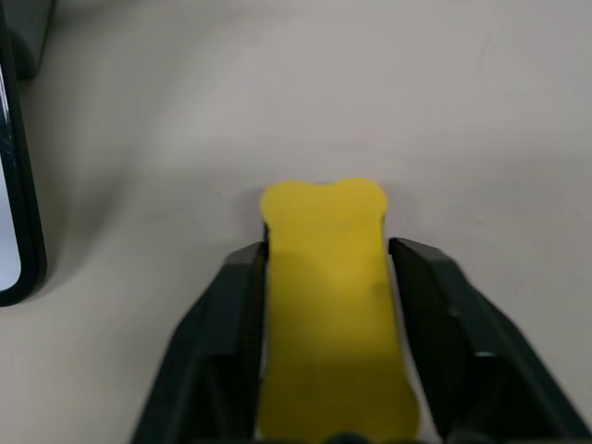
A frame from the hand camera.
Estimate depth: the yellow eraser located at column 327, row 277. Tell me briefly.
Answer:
I'd estimate 9 centimetres.
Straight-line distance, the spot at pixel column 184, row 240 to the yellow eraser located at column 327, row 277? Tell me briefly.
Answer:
Best guess: 5 centimetres.
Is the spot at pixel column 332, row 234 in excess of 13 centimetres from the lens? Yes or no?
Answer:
no
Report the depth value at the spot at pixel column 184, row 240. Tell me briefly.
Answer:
Approximately 12 centimetres.
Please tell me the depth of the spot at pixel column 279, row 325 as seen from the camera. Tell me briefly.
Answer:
Roughly 9 centimetres.
